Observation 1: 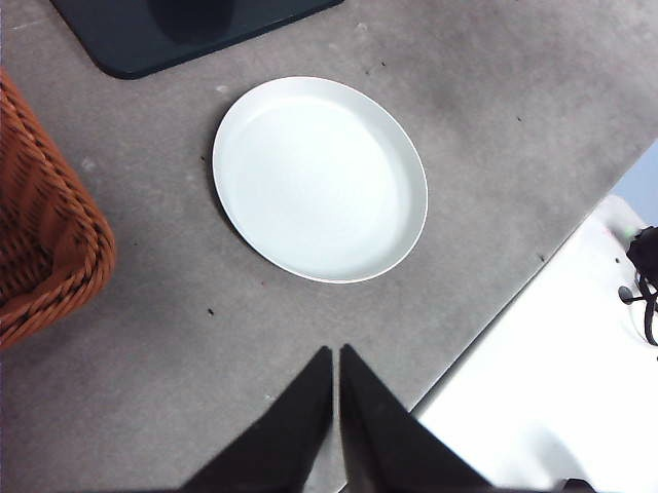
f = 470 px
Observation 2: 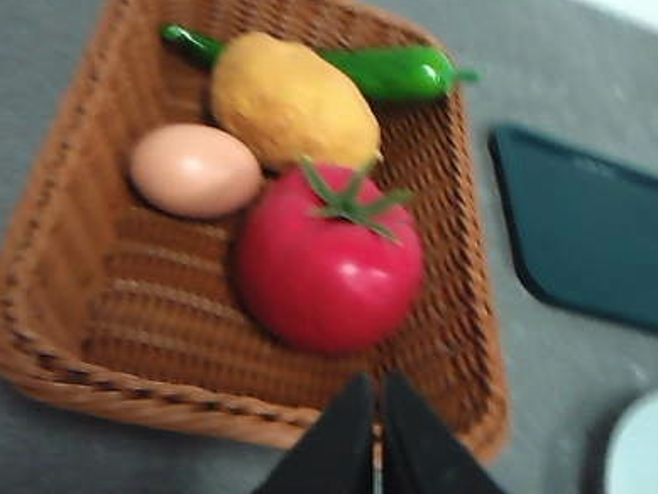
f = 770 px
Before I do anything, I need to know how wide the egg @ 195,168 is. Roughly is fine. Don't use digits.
six centimetres
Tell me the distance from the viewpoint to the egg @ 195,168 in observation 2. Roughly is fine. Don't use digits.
thirty-four centimetres
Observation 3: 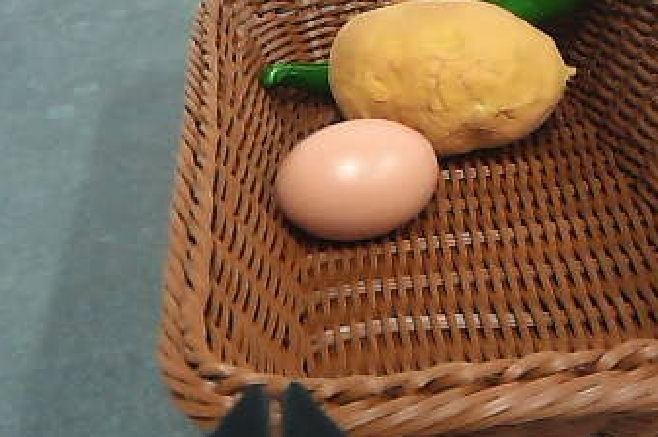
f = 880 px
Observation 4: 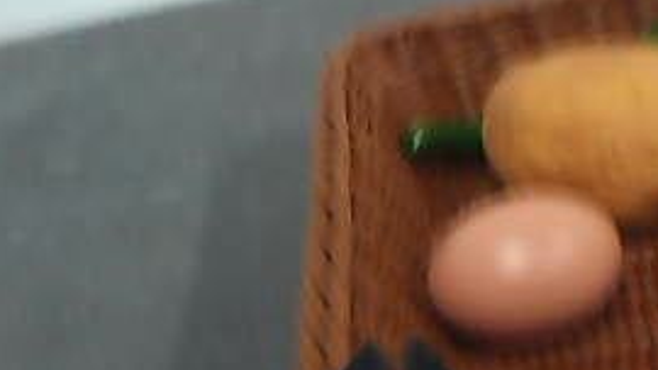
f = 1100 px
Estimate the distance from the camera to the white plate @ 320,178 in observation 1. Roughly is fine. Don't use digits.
forty centimetres
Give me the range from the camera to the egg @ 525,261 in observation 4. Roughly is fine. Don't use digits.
thirty-two centimetres
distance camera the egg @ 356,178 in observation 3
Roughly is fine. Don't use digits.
thirty-one centimetres
